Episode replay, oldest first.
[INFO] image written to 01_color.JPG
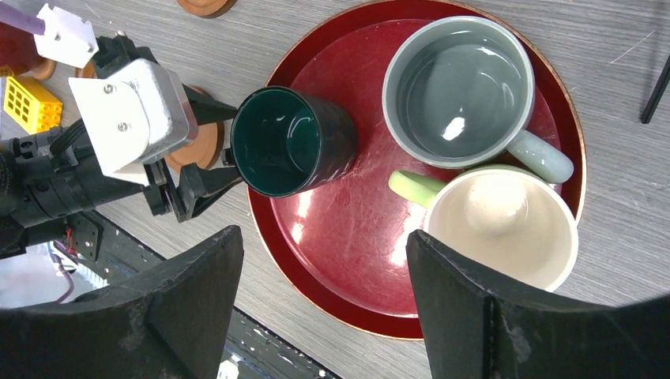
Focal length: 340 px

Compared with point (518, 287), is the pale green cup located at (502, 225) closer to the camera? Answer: Nope.
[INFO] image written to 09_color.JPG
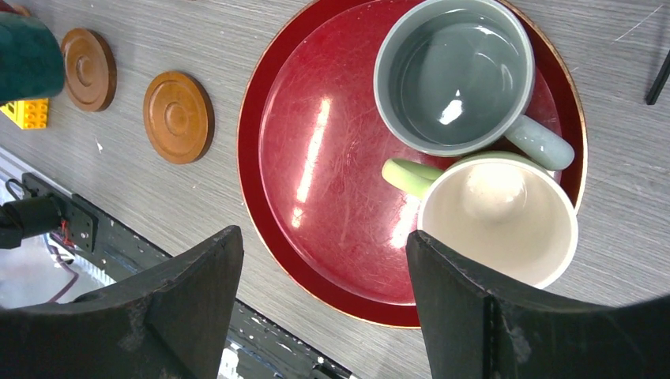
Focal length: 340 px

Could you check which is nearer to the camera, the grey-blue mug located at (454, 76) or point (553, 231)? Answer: Point (553, 231).
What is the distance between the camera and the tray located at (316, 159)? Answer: Approximately 13.6 inches.
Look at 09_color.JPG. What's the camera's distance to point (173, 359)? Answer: Approximately 3.3 inches.
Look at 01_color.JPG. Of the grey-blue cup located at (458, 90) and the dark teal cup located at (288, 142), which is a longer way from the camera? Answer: The dark teal cup.
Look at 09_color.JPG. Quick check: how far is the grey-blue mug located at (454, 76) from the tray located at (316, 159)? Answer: Approximately 5.8 inches.
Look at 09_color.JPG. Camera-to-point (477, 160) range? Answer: Approximately 7.3 inches.
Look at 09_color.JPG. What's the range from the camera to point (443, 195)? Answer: Approximately 8.5 inches.
